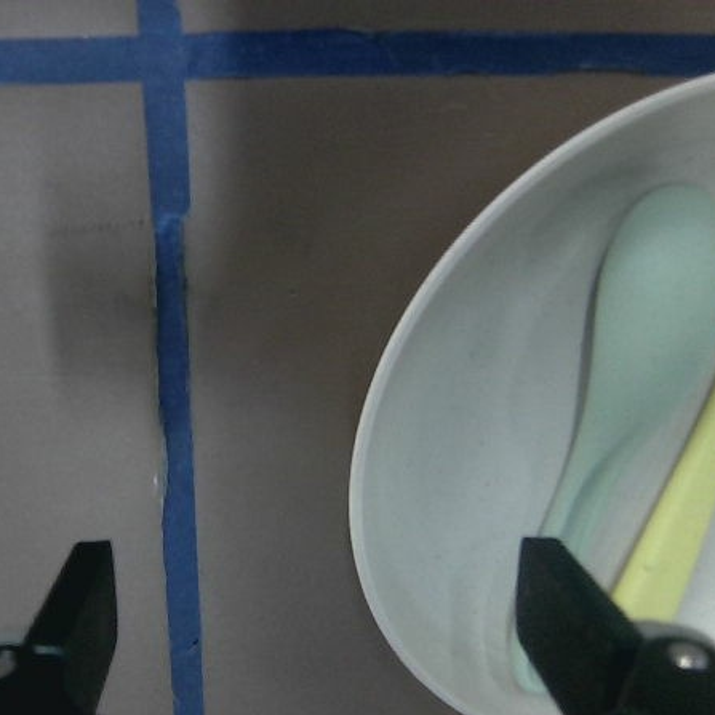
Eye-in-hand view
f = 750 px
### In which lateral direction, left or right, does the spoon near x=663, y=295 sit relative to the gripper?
Right.

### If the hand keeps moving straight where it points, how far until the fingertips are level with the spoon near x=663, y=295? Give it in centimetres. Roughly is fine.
Around 5 centimeters.

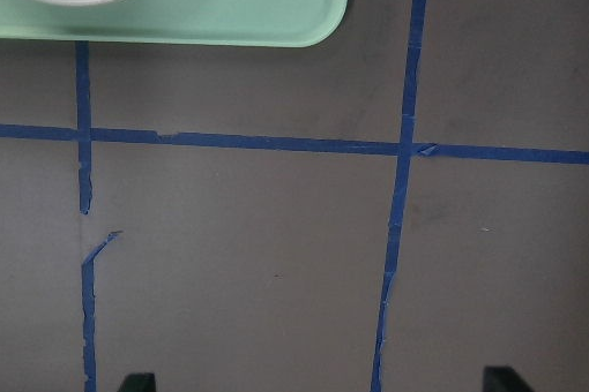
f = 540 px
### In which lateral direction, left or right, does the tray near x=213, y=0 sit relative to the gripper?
Left.

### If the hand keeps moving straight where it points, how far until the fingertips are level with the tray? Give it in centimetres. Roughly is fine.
Around 24 centimeters.

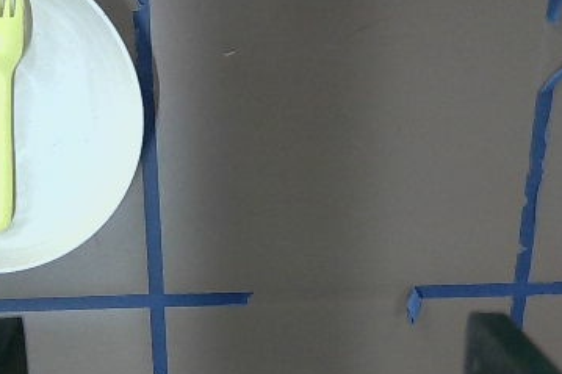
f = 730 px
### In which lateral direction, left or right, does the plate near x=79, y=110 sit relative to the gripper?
Left.

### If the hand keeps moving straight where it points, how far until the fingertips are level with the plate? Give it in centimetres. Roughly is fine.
Around 29 centimeters.

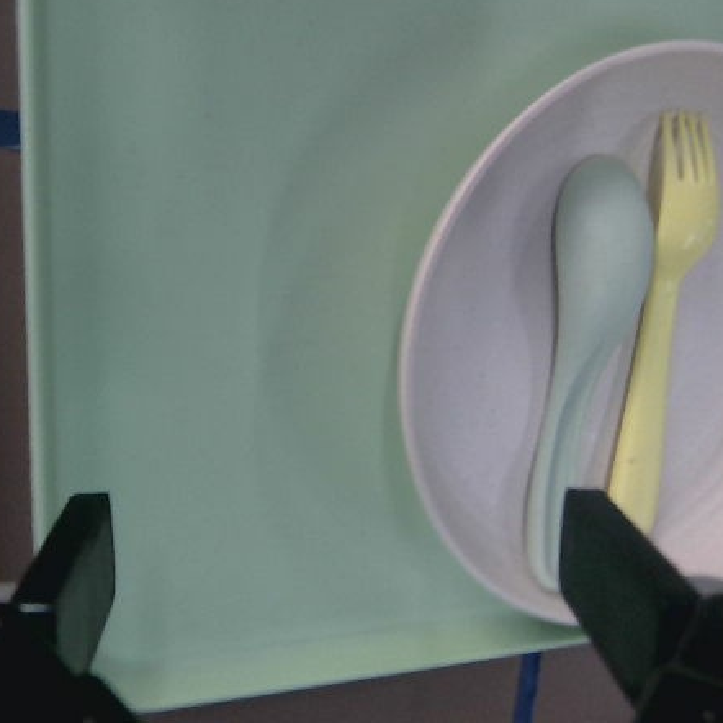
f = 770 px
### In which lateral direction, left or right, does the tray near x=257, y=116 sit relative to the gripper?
Left.

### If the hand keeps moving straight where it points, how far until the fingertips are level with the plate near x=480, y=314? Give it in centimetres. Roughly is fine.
Around 10 centimeters.

